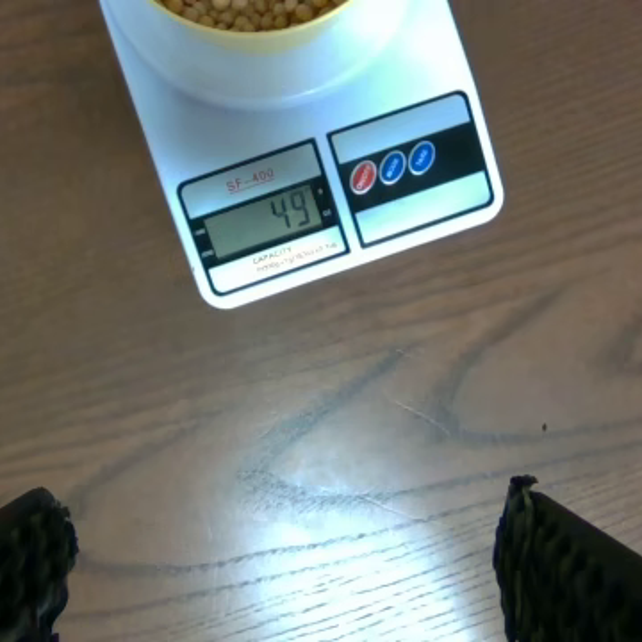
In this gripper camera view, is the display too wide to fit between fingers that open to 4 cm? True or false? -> false
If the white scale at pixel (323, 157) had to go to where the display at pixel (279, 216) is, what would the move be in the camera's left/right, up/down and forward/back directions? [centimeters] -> left by 2.1 cm, then down by 2.6 cm, then forward by 0.4 cm
